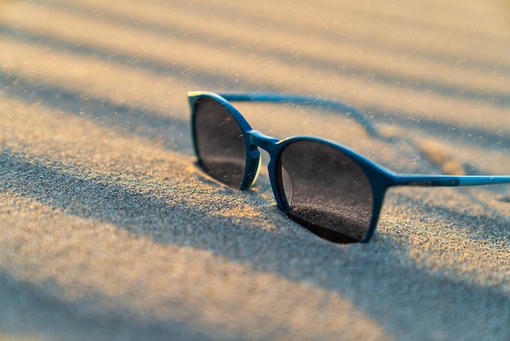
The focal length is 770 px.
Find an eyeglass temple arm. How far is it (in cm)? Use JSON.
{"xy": [307, 103], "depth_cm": 52.9}
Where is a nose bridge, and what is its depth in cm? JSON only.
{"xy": [262, 141], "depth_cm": 35.7}
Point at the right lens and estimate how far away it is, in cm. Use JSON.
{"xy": [326, 191], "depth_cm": 33.6}
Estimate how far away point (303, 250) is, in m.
0.31
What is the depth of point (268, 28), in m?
0.66
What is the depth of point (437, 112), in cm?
54.1
